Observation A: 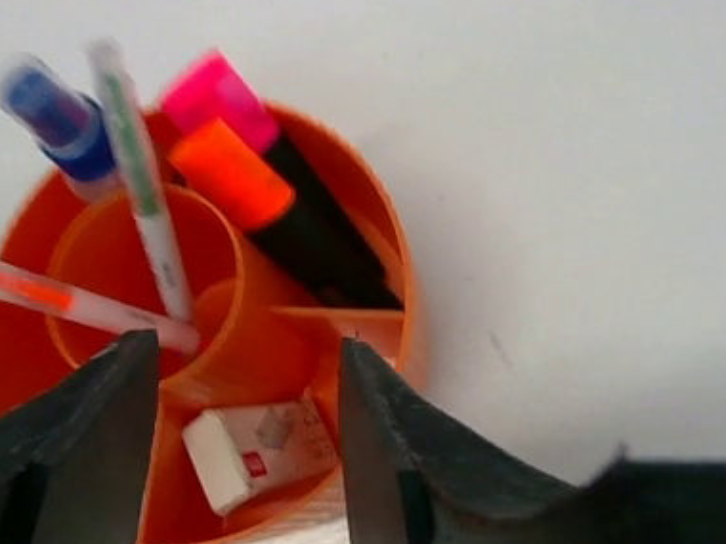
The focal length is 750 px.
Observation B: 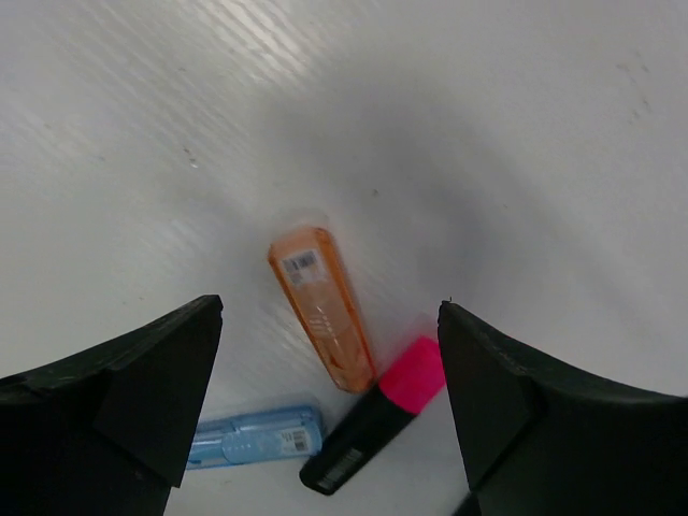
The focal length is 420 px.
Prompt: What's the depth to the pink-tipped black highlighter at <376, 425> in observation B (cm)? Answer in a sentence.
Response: It's 20.7 cm away.

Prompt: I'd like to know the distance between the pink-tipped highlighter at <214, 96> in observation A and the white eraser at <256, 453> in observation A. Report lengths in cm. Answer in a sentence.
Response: I'd say 11.5 cm.

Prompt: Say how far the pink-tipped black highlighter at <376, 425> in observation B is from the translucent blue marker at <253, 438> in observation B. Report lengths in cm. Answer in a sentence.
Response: That's roughly 6.1 cm.

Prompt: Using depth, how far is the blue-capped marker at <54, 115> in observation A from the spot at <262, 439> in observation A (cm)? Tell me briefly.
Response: Straight line: 12.0 cm.

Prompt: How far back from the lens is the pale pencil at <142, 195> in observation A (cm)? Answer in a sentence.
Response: That's 20.6 cm.

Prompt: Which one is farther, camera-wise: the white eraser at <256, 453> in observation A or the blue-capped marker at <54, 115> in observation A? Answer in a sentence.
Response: The white eraser is farther.

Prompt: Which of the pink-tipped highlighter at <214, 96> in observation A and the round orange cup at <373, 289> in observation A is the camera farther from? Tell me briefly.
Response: Looks like the round orange cup.

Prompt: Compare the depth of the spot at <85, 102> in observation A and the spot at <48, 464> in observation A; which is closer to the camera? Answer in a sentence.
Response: That would be the spot at <48, 464> in observation A.

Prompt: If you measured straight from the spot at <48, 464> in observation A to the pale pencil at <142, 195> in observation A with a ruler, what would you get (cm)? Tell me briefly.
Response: Roughly 13.7 cm.

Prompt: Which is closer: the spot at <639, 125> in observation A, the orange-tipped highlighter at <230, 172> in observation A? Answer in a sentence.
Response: That's the orange-tipped highlighter at <230, 172> in observation A.

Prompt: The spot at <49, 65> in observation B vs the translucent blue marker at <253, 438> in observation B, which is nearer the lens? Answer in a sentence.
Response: The spot at <49, 65> in observation B sits closer.

